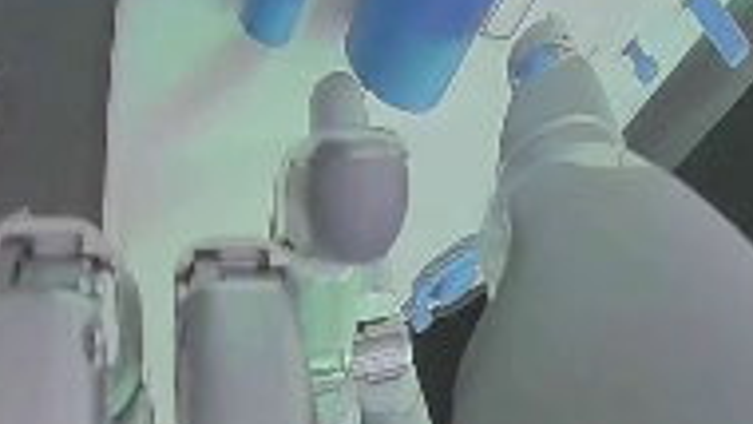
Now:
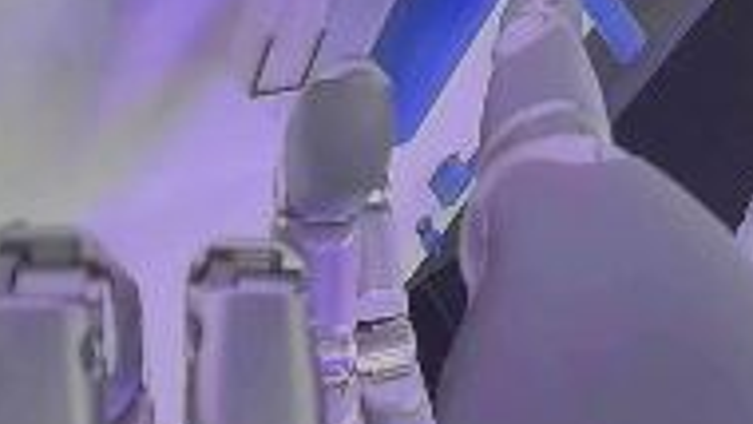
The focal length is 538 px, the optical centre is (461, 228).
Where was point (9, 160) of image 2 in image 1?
[297, 30]
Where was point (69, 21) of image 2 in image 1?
out of view
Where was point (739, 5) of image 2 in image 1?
out of view
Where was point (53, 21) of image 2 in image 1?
out of view
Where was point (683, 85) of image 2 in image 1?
out of view
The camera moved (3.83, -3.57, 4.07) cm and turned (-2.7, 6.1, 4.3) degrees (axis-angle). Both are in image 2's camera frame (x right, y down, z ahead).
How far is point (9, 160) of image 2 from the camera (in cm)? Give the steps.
Match in image 1: (297, 30)
Lens distortion: too large to triangulate
Estimated depth: about 9.9 cm
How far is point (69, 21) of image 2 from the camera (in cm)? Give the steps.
Match in image 1: out of view, so can't triangulate
Estimated depth: about 9.1 cm
